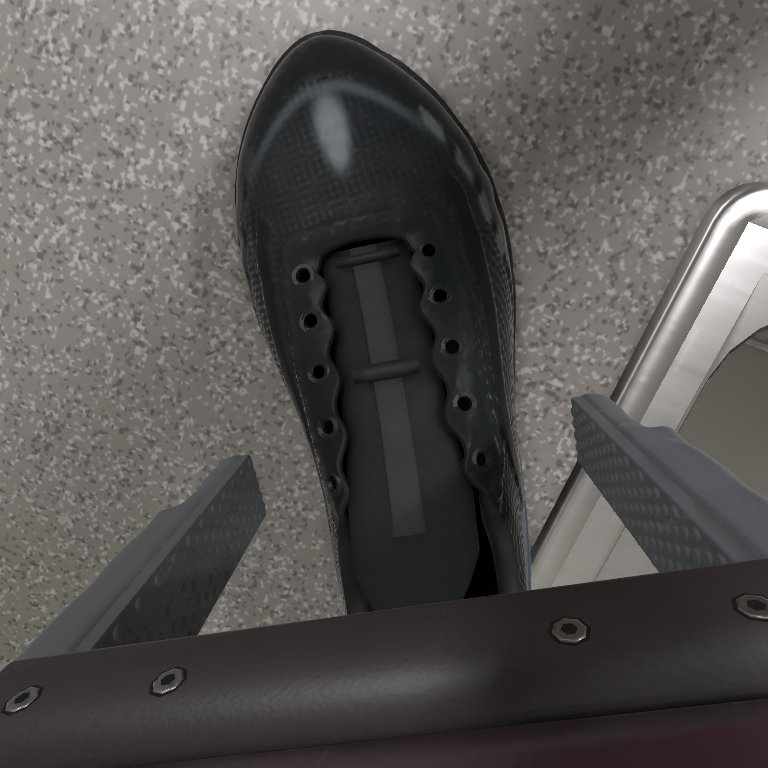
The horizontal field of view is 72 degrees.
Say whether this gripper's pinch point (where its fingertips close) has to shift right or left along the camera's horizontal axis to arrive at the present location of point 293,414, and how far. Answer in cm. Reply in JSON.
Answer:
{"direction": "left", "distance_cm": 5.6}

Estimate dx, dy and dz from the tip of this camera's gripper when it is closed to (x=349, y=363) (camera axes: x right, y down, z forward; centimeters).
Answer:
(-2.2, -3.3, 0.6)

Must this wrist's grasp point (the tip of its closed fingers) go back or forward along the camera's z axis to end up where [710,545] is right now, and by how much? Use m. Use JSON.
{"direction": "back", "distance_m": 0.093}

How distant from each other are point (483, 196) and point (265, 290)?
0.090m

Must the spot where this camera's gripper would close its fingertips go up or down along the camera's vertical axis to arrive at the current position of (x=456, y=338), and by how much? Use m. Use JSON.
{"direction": "up", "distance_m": 0.042}

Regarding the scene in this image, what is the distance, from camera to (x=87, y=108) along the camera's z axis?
24.2cm

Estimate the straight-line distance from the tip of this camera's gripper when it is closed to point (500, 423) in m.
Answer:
0.034

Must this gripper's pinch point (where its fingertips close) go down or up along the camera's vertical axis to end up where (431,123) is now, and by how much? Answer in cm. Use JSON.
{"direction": "up", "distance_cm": 12.1}

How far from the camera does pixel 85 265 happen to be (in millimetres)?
260

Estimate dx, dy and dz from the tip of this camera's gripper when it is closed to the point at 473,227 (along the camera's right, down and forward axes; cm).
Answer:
(2.3, -8.3, 0.8)

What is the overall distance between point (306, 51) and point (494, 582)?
0.806 ft

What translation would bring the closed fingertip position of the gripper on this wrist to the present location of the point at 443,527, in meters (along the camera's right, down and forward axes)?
(0.009, 0.020, -0.015)

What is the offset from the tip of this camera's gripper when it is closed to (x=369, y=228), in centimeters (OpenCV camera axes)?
(-1.5, -8.1, 0.5)

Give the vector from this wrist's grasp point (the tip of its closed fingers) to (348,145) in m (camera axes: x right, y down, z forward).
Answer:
(-0.022, -0.110, 0.003)

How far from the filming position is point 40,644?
10.0 centimetres

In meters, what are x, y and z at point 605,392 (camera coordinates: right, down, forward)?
(0.108, 0.004, 0.259)

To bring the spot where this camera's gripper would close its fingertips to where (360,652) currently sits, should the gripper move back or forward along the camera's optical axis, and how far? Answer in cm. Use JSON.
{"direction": "back", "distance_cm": 11.8}

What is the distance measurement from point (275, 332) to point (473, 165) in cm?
9.8

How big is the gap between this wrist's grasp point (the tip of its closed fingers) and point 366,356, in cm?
3.9

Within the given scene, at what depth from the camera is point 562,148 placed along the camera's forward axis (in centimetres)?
23.3
